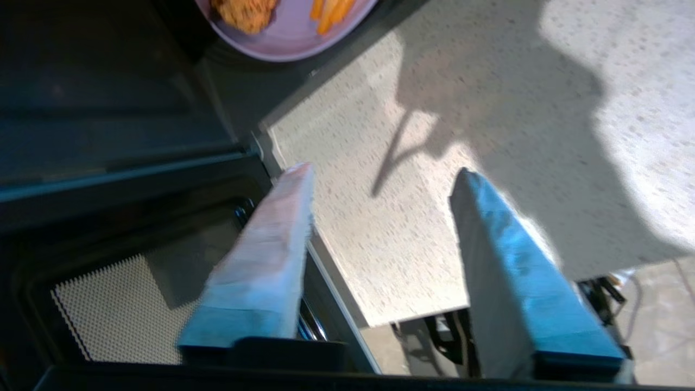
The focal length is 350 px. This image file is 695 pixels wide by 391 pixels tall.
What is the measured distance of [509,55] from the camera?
0.849ft

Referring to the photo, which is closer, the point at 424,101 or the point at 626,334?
the point at 424,101

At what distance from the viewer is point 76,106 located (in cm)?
24.6

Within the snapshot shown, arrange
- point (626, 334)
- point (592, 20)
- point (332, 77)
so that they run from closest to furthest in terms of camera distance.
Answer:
point (592, 20), point (332, 77), point (626, 334)

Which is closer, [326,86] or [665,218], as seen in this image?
[665,218]

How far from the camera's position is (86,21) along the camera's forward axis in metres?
0.275

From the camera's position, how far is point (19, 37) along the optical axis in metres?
0.232

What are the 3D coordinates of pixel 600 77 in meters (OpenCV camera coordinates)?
(0.172, -0.080, 0.235)

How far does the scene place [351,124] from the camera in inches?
13.29

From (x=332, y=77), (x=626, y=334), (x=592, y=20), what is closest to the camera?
(x=592, y=20)

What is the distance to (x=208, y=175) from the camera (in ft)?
1.032

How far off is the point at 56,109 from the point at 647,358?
4.417 feet

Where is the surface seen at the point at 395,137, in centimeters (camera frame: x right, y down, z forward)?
(4.4, -5.3, 31.9)

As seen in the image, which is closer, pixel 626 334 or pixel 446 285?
pixel 446 285

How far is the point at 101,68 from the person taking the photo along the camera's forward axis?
27.2 centimetres

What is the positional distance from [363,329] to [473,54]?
0.299m

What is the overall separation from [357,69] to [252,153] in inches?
5.33

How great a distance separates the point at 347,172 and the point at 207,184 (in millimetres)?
132

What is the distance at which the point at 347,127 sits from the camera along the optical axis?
0.340 meters

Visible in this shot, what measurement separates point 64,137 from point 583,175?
1.195ft

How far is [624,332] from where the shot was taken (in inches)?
37.70

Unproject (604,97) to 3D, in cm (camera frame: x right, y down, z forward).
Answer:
(17.7, -6.7, 23.7)

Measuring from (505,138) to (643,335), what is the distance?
104.5 centimetres
